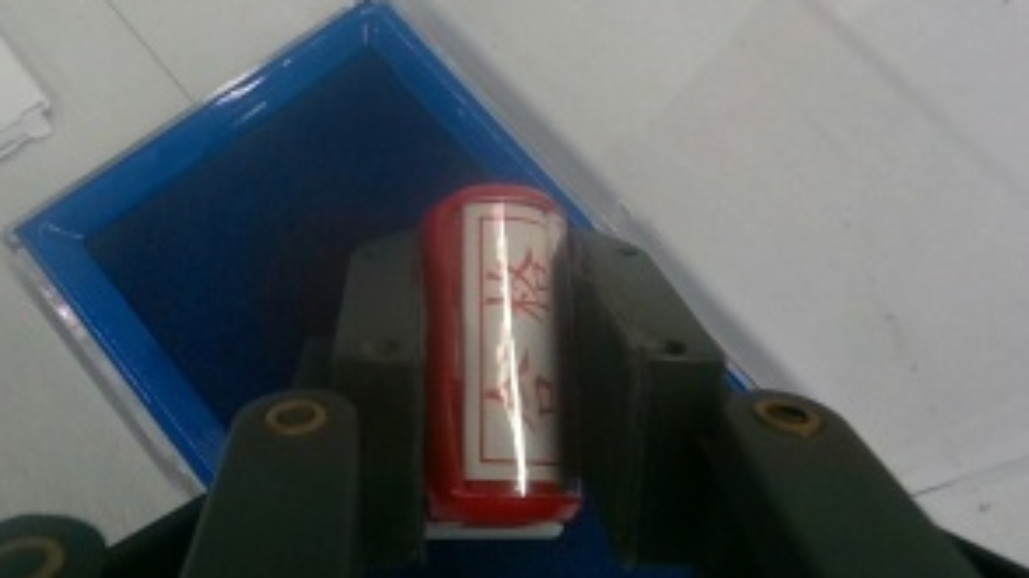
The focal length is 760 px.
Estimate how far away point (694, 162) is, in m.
0.169
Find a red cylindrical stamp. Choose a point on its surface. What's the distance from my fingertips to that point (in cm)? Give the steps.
Where the fingertips would meet: at (486, 299), depth ~ 11.2 cm
Red cylindrical stamp: at (495, 229), depth ~ 9.3 cm
Forward = object depth - fingertip depth = 9.3 - 11.2 = -1.9 cm
Right of the fingertips ~ 0.0 cm
Down from the fingertips ~ -1.0 cm
Distance = sqrt(forward**2 + right**2 + down**2) = sqrt((-1.9)**2 + 0.0**2 + (-1.0)**2) = 2.1 cm
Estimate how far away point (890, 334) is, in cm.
16.1
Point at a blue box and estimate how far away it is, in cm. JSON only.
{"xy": [187, 250], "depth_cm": 13.5}
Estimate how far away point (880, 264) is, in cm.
16.6
